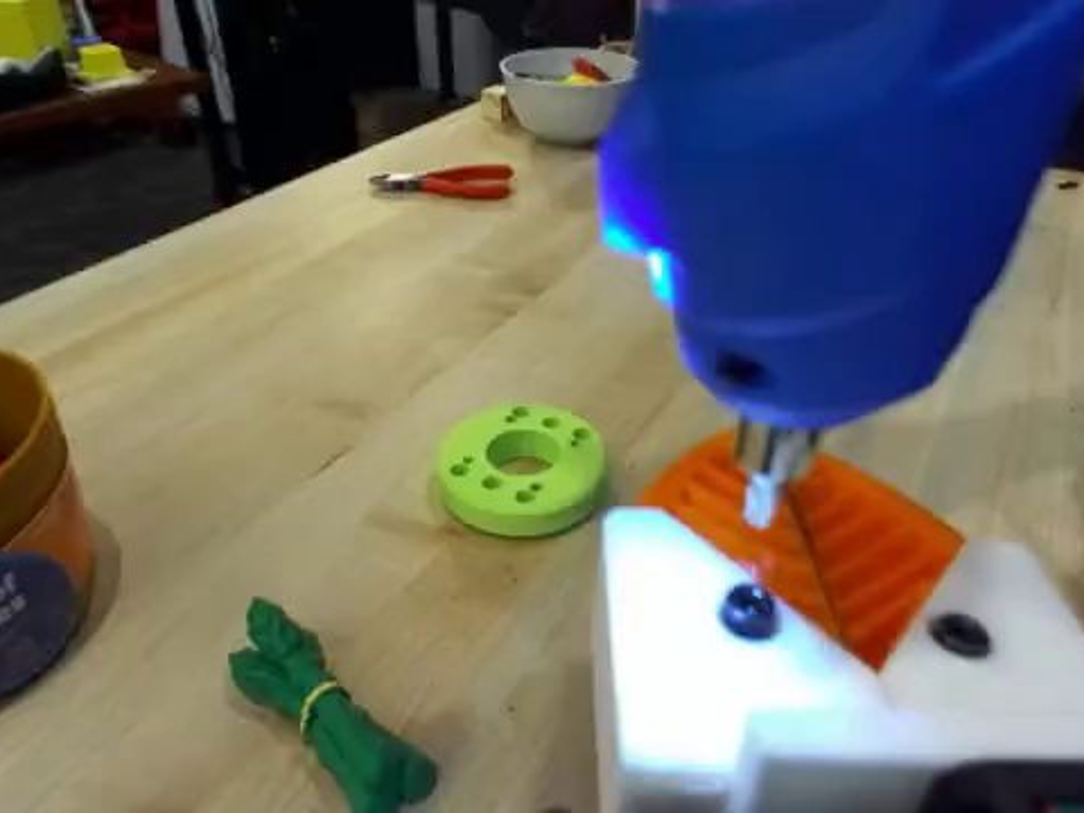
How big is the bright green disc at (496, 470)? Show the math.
True size: about 8.4 cm
Edge pixels: (436, 470), (604, 470)
Size in the image = 604 - 436 = 168 px
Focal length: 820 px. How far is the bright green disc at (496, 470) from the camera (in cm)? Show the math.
Distance from the camera = focal length * true size / size in the image = 820 * 8.4 / 168 = 41.0 cm
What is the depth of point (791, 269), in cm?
8.2
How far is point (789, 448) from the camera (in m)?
0.139
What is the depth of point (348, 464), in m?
0.446
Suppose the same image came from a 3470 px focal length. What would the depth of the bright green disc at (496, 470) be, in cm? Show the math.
Distance from the camera = focal length * true size / size in the image = 3470 * 8.4 / 168 = 173.5 cm
